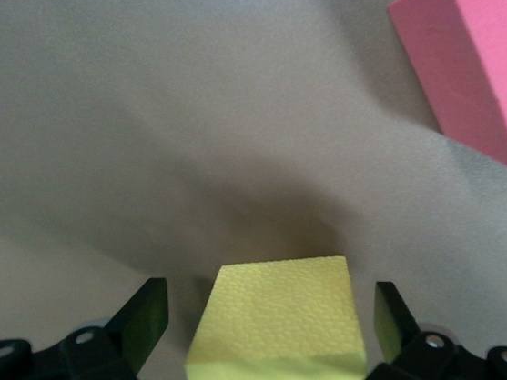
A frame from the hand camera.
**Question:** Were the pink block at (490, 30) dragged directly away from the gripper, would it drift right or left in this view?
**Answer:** right

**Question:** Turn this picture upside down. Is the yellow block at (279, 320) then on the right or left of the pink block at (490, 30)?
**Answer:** right

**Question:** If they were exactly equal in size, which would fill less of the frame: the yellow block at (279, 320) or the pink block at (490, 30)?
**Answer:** the yellow block

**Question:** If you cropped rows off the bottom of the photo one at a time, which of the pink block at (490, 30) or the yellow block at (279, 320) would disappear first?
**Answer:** the yellow block

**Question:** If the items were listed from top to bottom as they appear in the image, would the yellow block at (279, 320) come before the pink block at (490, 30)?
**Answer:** no

